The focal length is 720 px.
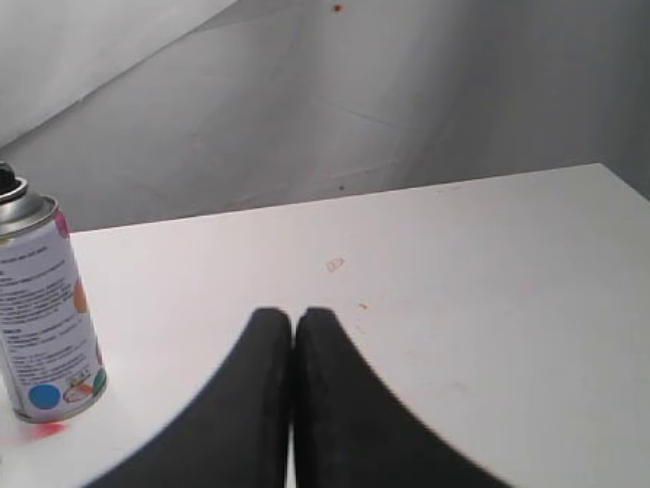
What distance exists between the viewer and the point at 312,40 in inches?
36.46

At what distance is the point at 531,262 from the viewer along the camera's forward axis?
561 millimetres

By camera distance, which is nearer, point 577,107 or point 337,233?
point 337,233

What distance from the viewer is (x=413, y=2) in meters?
0.917

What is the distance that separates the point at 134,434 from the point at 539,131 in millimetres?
763

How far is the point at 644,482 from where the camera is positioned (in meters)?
0.369

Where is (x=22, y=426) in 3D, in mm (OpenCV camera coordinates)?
(-189, 113, 449)

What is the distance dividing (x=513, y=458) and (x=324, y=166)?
2.176 feet

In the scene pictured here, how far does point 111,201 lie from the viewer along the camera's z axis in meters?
0.993

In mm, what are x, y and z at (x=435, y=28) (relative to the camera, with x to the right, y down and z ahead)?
(144, -282, 934)

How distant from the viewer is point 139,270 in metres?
0.616

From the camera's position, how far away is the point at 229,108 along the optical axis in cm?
95.5

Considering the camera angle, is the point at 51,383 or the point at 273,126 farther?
the point at 273,126

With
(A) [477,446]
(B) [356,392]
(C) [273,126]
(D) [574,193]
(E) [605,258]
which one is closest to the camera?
(B) [356,392]

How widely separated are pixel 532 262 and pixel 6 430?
0.386m

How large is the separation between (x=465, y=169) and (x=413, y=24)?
0.223 meters

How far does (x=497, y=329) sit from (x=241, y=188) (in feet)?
1.933

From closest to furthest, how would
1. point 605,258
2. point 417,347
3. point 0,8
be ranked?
point 417,347 → point 605,258 → point 0,8

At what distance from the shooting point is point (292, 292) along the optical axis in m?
0.558

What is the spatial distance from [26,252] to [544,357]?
316 millimetres

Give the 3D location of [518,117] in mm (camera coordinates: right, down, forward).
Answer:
(265, -175, 1001)

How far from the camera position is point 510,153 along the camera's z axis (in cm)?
102.5
